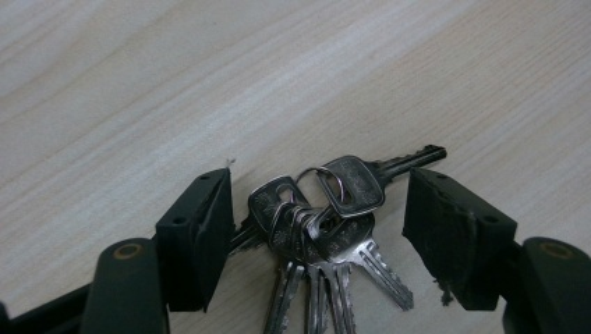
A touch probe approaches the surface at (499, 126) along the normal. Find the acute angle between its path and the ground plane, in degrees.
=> 90
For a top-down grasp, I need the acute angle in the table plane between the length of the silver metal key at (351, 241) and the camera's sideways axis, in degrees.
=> 34
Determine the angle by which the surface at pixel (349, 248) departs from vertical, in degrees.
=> 78
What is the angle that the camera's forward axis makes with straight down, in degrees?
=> 6
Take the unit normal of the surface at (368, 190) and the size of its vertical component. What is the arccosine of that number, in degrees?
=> 22
